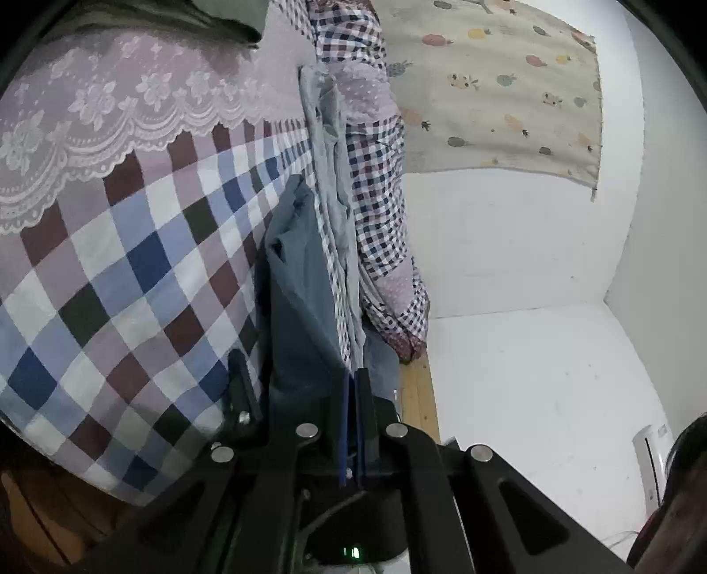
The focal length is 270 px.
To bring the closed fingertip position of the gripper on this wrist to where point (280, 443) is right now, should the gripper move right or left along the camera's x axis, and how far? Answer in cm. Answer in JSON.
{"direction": "left", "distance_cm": 2.0}

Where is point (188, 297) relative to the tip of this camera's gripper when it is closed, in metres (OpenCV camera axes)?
(-0.096, -0.040, 0.014)

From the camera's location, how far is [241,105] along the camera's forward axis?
0.172 meters

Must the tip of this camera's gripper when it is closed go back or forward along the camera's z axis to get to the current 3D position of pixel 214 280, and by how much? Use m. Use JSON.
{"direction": "forward", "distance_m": 0.037}

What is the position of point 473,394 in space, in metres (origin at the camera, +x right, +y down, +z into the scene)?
(0.762, 0.538, 1.466)

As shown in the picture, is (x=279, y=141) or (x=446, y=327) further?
(x=446, y=327)

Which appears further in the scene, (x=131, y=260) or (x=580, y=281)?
(x=580, y=281)

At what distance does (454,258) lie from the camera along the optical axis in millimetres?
1635

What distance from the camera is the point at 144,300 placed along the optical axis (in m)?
0.116

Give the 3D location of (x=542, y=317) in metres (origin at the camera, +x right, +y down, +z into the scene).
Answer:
(1.592, 0.092, 1.808)

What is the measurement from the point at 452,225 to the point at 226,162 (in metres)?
1.543

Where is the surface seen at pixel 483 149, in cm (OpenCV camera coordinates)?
(73.6, -85.2, 116.7)

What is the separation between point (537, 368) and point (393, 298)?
120.7 centimetres

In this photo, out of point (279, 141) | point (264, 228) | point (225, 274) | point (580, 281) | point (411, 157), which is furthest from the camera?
point (580, 281)

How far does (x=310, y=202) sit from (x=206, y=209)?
213 millimetres

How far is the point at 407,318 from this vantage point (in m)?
1.345

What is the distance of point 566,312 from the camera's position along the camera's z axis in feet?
5.858

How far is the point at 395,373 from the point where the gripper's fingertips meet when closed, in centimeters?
132.2

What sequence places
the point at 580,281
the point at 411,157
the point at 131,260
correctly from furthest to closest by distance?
1. the point at 580,281
2. the point at 411,157
3. the point at 131,260

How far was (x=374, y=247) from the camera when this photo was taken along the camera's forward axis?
1.069 meters

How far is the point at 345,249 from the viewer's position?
2.361 ft

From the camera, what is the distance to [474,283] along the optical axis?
174.6 cm

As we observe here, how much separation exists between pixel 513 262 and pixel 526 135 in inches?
34.61

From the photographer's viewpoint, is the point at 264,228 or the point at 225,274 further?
the point at 264,228

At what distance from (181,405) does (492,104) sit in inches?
64.42

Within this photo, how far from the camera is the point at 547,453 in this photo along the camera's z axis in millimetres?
1057

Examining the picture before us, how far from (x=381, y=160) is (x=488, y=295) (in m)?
1.400
